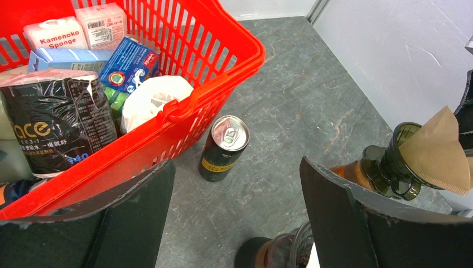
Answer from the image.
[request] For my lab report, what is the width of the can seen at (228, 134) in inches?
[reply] 2.0 in
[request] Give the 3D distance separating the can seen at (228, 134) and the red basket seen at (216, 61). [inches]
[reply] 4.1 in
